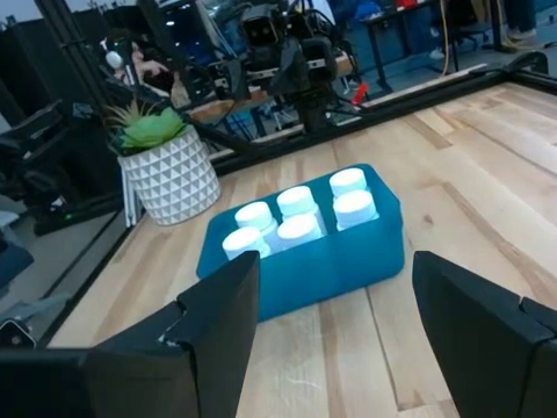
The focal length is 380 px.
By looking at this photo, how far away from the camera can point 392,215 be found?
297mm

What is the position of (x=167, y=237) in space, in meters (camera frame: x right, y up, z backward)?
(-0.169, -0.044, -0.597)

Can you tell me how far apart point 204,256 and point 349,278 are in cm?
13.2

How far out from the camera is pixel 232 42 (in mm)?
545

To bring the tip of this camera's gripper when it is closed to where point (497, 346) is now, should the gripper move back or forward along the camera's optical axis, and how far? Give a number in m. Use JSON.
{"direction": "back", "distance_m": 0.043}

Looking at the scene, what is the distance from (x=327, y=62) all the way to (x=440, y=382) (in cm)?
44.2

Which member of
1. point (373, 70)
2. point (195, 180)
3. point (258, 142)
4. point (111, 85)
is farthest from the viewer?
point (373, 70)

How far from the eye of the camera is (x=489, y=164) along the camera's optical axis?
445mm

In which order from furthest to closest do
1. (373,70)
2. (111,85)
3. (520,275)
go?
(373,70) → (111,85) → (520,275)

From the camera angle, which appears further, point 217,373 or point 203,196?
point 203,196

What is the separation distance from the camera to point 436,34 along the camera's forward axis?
4.77m

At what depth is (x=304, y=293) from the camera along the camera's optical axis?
1.066ft

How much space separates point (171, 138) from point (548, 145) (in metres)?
0.52

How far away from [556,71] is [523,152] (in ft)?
11.72

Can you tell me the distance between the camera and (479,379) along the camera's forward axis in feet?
0.23

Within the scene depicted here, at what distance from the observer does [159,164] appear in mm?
590

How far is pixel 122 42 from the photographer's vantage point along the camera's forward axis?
682mm

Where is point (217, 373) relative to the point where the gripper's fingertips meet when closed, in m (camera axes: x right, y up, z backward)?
(-0.031, -0.013, 0.036)

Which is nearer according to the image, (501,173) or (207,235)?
(207,235)

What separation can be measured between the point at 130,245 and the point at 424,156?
0.47m

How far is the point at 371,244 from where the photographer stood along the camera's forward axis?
11.97 inches

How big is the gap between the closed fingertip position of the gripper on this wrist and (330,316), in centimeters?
22.6

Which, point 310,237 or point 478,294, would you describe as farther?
point 310,237

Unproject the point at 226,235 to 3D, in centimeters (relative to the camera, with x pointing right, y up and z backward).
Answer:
(-5.4, -2.8, -41.2)

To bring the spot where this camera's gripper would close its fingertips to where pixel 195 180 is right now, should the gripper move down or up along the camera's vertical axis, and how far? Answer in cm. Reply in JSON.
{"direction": "up", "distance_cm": 6.4}

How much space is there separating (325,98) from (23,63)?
1477mm

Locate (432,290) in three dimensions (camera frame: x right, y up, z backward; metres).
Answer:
(0.038, -0.020, -0.091)
